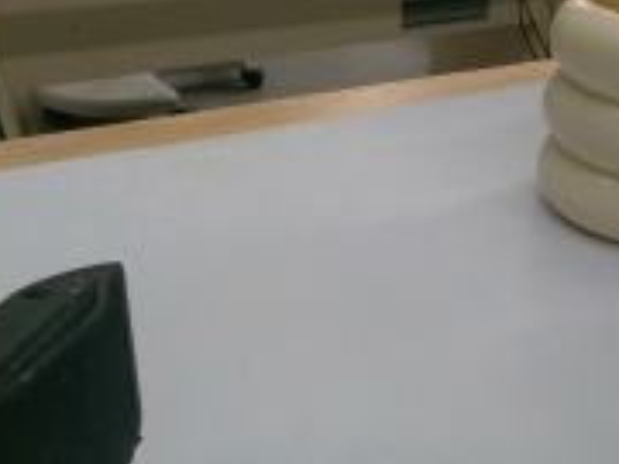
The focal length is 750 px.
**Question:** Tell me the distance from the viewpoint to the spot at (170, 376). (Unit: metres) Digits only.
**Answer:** 0.269

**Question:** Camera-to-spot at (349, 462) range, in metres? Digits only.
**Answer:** 0.228

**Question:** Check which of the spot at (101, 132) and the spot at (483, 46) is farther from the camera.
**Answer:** spot at (483, 46)

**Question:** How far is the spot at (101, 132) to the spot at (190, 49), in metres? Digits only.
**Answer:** 1.019

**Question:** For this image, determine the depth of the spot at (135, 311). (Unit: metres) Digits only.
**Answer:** 0.304

